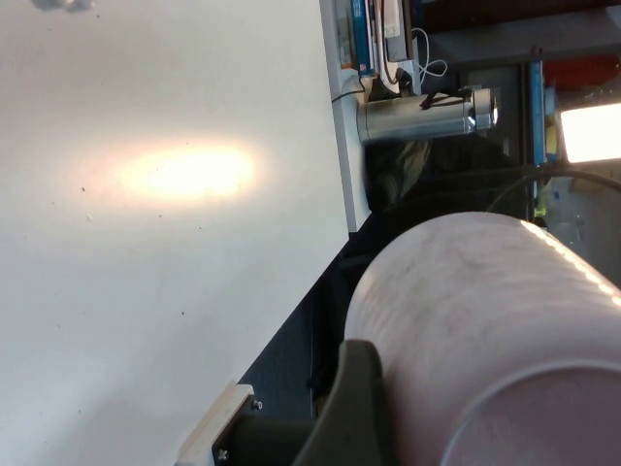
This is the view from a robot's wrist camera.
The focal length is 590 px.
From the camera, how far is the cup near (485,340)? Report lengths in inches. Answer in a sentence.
I'd say 3.9 inches.

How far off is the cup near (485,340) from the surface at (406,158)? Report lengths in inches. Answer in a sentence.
I'd say 40.0 inches.

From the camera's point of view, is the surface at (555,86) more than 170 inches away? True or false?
False.

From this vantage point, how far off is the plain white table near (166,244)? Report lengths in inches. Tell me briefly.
17.4 inches, roughly.

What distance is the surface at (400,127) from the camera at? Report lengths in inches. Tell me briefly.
Somewhere near 41.2 inches.

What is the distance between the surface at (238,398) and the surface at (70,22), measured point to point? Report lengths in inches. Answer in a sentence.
I get 12.3 inches.

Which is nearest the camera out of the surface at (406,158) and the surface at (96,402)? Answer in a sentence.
The closer one is the surface at (96,402).

